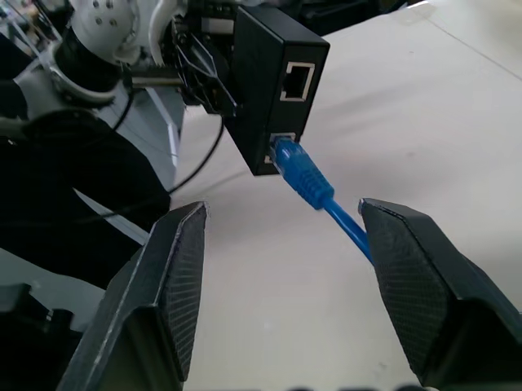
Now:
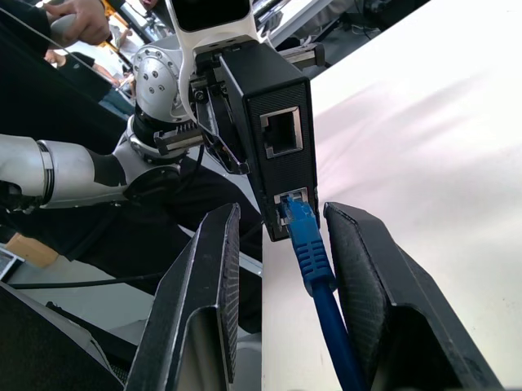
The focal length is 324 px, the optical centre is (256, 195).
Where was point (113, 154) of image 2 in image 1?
[15, 81]
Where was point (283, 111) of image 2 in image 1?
moved
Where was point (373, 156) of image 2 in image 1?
hidden
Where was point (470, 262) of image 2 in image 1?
hidden
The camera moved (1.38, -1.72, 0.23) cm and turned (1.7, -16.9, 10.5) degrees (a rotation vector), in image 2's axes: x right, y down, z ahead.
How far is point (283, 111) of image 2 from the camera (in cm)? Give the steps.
Match in image 1: it moved, so can't triangulate
Estimated depth ≈ 10.3 cm
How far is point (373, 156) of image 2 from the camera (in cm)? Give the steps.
Match in image 1: hidden, so can't triangulate
Estimated depth ≈ 32.3 cm
